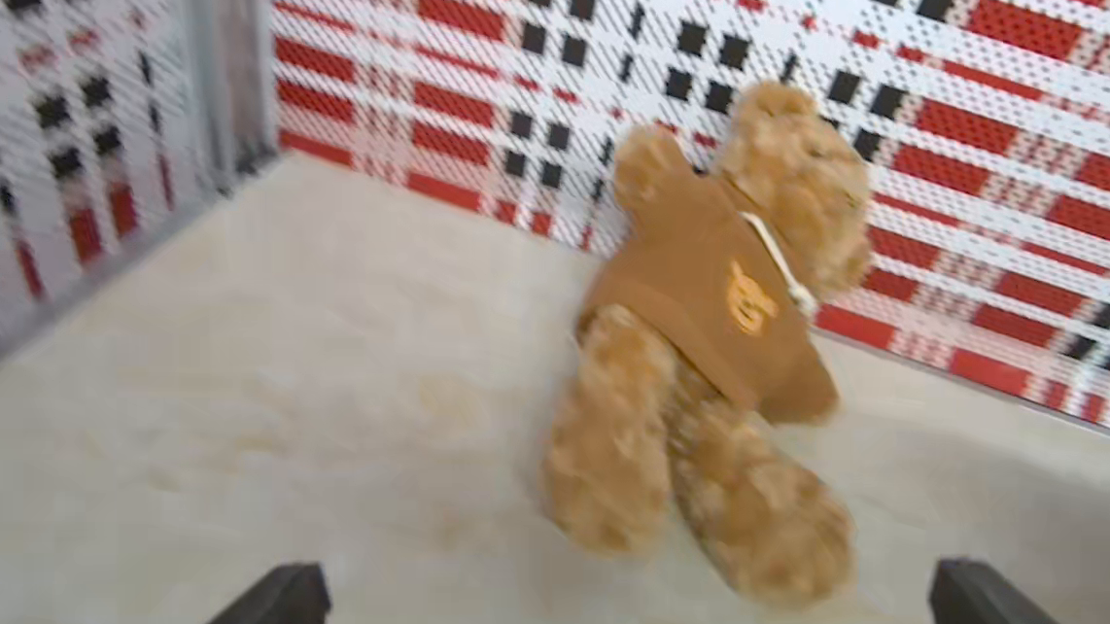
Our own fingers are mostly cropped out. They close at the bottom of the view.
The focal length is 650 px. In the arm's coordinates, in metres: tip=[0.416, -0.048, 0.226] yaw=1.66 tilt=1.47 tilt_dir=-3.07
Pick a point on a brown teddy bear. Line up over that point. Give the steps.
Brown teddy bear: pixel (722, 338)
Going straight down, the gripper lands: below the image
Offset right in the image ~ 0.091 m
Offset up in the image ~ 0.217 m
Image right, in the arm's axes = (cos(yaw), sin(yaw)) = (cos(1.66), sin(1.66)) = (-0.089, 0.996)
Image up, in the arm's axes = (-sin(yaw), cos(yaw)) = (-0.996, -0.089)
Move = offset right * image right + offset up * image up = 0.091 * (-0.089, 0.996) + 0.217 * (-0.996, -0.089) = (-0.224, 0.071) m
Target = tip + move = (0.416, -0.048) + (-0.224, 0.071) = (0.192, 0.023) m
Distance to move = sqrt((-0.224)**2 + 0.071**2) = 0.235 m
Lined up before the move (within 0.02 m)? 0.235 >= 0.02, so no
